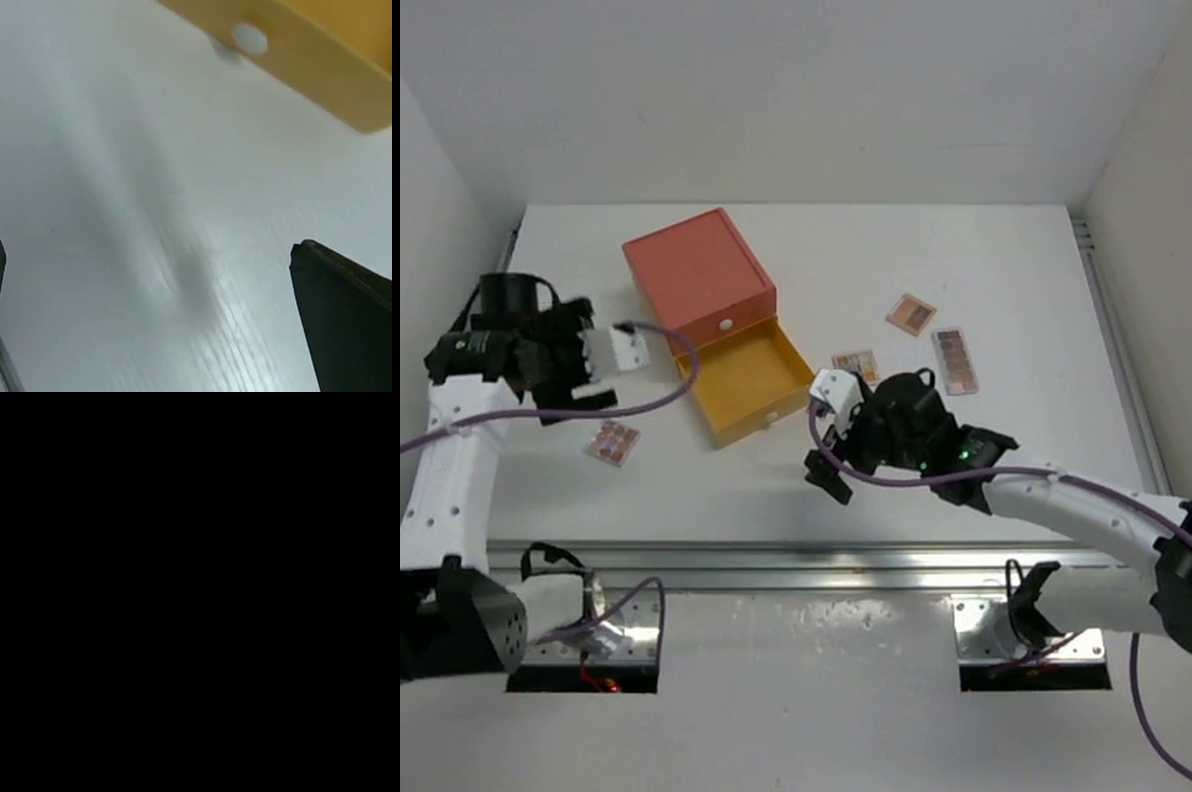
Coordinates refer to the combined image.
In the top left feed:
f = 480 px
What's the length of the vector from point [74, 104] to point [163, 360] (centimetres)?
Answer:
15.3 centimeters
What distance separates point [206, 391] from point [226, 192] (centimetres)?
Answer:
11.0 centimeters
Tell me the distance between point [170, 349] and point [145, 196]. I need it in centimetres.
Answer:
8.6 centimeters
